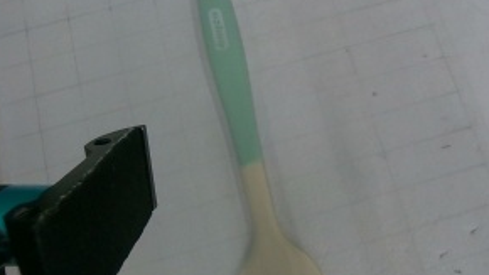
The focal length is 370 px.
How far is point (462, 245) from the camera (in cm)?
17.6
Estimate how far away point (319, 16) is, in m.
0.200
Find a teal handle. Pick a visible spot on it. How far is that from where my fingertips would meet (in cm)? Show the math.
Where the fingertips would meet: pixel (313, 145), depth: about 11.2 cm
Teal handle: pixel (218, 21), depth: about 19.9 cm
Ahead = object depth - fingertip depth = 19.9 - 11.2 = 8.7 cm
Right of the fingertips: about -4.5 cm
Down from the fingertips: about -6.3 cm
Distance = sqrt(ahead^2 + right^2 + down^2) = sqrt(8.7^2 + (-4.5)^2 + (-6.3)^2) = 11.6 cm
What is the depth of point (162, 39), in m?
0.198
